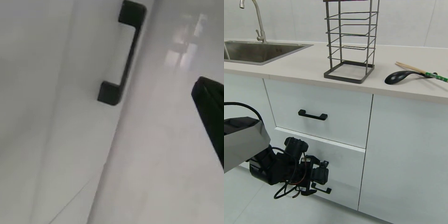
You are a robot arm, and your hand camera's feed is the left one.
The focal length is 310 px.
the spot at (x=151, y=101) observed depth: 503 millimeters
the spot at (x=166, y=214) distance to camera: 550 millimeters
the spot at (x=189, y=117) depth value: 492 millimeters
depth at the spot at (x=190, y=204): 531 millimeters
